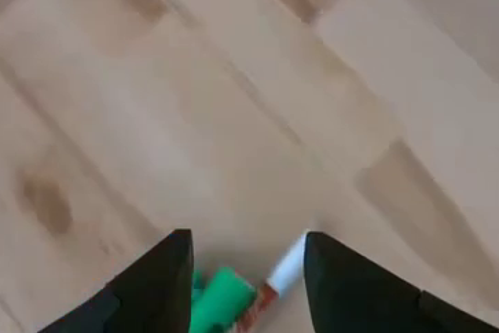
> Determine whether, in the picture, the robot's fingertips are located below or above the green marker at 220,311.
above
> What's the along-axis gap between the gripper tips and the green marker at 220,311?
66 mm
